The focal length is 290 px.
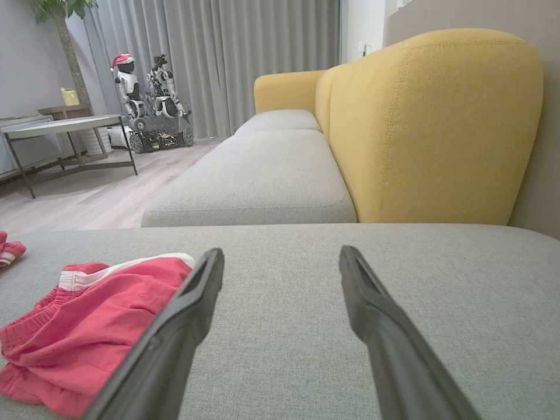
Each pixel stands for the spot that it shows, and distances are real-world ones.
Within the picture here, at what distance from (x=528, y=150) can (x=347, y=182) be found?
0.428 meters

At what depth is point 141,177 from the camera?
2.309 m

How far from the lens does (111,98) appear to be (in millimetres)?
3762

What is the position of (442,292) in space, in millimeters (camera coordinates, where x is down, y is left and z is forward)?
(93, -183, 316)

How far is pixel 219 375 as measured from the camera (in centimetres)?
23.6

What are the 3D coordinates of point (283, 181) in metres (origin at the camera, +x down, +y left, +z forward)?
(-0.075, -0.010, 0.780)

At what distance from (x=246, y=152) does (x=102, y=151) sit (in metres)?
2.717

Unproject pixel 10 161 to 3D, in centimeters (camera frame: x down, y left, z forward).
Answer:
(-37.3, 204.4, 212.5)

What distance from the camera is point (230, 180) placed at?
31.80 inches

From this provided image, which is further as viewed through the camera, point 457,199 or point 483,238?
point 457,199

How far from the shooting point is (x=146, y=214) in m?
0.743

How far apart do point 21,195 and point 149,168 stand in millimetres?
941

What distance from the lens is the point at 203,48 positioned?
353.4cm

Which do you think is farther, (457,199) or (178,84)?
(178,84)

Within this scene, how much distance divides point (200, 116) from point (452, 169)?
3715mm

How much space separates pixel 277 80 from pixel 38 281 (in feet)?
9.234

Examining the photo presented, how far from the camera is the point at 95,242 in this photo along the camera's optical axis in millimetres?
493

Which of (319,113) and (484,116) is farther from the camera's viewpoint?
(319,113)

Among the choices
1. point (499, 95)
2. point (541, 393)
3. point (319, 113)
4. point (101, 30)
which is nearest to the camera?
point (541, 393)

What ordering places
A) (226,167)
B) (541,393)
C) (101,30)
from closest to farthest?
(541,393)
(226,167)
(101,30)

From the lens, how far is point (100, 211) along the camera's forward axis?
1.671m

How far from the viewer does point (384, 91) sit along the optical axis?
23.21 inches

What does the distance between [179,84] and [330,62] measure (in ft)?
6.111
